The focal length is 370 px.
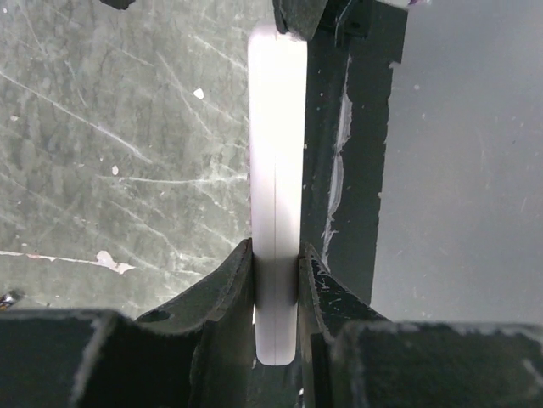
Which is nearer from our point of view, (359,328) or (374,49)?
(359,328)

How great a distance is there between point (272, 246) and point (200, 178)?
0.797 feet

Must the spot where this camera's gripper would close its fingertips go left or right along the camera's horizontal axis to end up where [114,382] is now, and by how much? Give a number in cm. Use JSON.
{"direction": "left", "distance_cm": 1.7}

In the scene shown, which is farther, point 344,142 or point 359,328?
point 344,142

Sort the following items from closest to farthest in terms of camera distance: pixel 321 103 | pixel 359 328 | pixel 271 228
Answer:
1. pixel 359 328
2. pixel 271 228
3. pixel 321 103

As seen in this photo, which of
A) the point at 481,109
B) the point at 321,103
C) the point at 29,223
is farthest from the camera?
the point at 481,109

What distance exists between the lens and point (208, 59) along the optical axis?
1.199ft

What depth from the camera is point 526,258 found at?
39.5 cm

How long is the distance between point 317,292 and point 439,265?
333 mm

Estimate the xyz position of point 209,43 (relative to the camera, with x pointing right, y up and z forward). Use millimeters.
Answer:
(-61, 159, 368)

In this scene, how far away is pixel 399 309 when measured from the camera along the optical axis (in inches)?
14.34

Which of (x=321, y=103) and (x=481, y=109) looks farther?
(x=481, y=109)

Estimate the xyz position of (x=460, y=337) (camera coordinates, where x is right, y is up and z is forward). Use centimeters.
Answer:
(1.7, -1.2, 3.2)

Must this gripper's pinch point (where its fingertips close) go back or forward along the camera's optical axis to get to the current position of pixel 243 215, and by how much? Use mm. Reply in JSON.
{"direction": "forward", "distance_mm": 206}

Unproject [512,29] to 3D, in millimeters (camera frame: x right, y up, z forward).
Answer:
(293, 212, 425)

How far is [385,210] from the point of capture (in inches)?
14.69

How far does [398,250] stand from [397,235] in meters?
0.015

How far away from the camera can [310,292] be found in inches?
3.62

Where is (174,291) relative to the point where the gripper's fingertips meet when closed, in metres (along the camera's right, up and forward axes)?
(-0.091, -0.062, 0.189)

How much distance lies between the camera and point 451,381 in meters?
0.030

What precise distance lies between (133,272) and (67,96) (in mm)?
170

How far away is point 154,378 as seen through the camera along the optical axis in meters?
0.042

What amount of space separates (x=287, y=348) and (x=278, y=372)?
22.9 centimetres

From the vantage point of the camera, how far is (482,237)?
38.8 centimetres

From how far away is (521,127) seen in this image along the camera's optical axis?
1.354 feet

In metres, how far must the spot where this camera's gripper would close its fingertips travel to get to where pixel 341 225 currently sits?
0.225

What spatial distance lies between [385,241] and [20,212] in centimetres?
33.7
